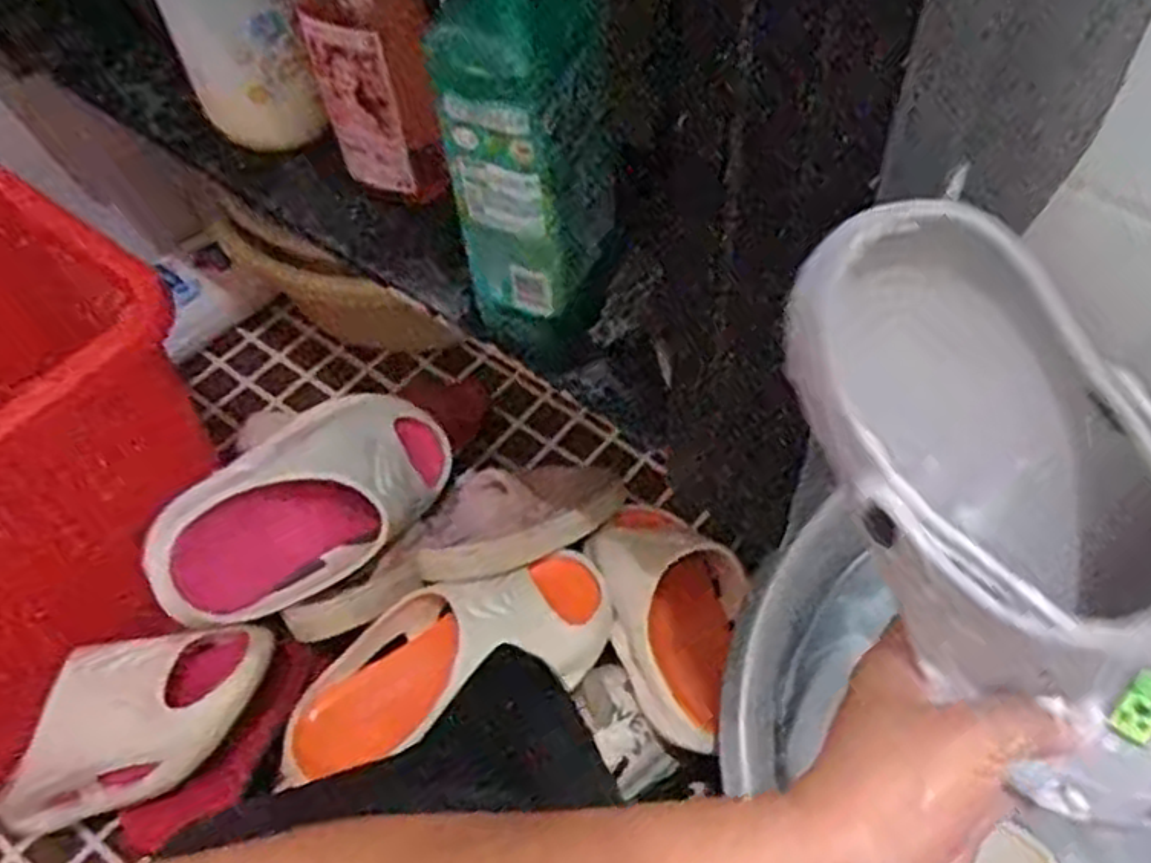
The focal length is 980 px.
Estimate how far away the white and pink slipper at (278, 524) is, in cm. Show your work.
Edges: (159, 607), (434, 418)
Actual span parallel to the image plane: about 26.4 cm
Apparent span = sqrt((434 - 159)^2 + (607 - 418)^2) = 334 px
Distance = focal length * actual span / apparent span = 980 * 26.4 / 334 = 77.5 cm
